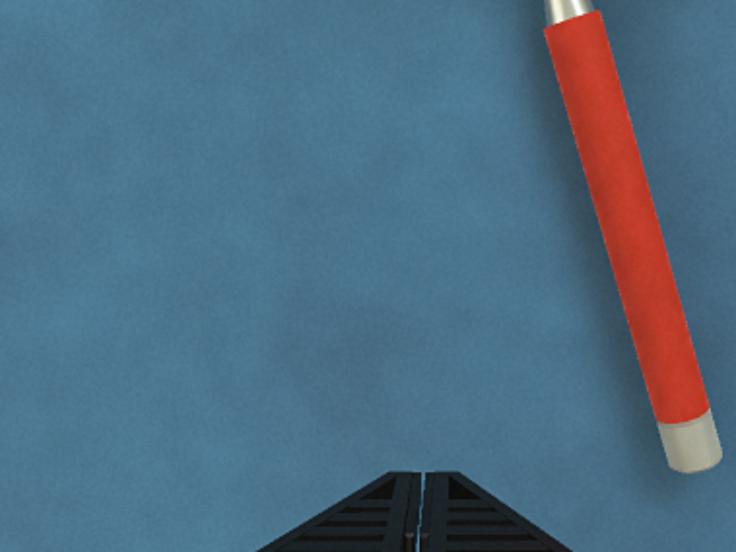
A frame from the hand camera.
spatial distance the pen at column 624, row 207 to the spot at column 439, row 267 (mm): 39
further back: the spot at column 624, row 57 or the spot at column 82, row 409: spot at column 82, row 409
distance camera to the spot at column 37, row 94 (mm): 172
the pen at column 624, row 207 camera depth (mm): 148
